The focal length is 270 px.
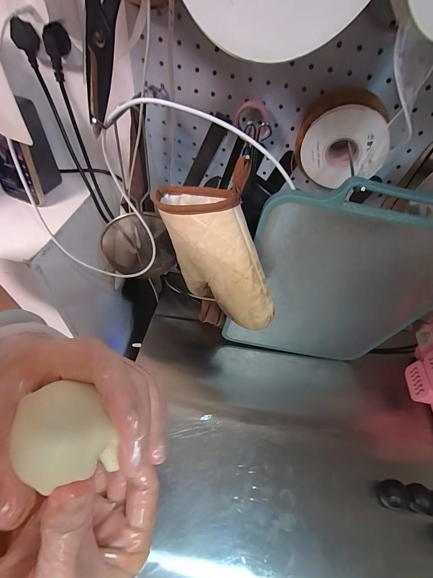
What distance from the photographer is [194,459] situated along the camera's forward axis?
0.442 meters

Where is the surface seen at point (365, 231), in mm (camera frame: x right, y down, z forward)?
(169, -65, 311)

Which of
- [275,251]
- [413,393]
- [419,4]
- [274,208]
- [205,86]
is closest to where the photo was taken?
[419,4]

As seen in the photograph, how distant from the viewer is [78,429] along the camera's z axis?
0.399ft

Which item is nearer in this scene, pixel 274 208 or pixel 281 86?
pixel 274 208

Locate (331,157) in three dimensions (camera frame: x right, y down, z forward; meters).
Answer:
(0.156, -0.177, 0.370)

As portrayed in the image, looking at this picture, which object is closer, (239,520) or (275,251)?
(275,251)

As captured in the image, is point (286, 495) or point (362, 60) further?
point (286, 495)

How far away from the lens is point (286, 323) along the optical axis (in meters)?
0.491

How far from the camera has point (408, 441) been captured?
1.851 ft

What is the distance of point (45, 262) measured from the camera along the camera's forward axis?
0.406m

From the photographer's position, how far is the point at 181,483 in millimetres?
418

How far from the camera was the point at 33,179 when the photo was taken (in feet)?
1.369

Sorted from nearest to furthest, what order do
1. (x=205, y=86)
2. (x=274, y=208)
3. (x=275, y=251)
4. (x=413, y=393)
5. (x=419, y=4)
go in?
1. (x=419, y=4)
2. (x=274, y=208)
3. (x=275, y=251)
4. (x=205, y=86)
5. (x=413, y=393)

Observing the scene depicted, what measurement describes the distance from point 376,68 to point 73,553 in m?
0.521

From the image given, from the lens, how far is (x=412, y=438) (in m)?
0.558

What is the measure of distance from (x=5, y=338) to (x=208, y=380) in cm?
57.1

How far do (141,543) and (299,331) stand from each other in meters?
0.411

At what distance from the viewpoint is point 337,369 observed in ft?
1.957

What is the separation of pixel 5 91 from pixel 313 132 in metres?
0.337

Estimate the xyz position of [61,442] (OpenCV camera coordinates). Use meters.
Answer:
(-0.067, 0.066, 0.119)

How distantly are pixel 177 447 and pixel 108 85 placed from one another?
1.636 ft

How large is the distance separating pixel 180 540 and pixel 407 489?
1.165 ft
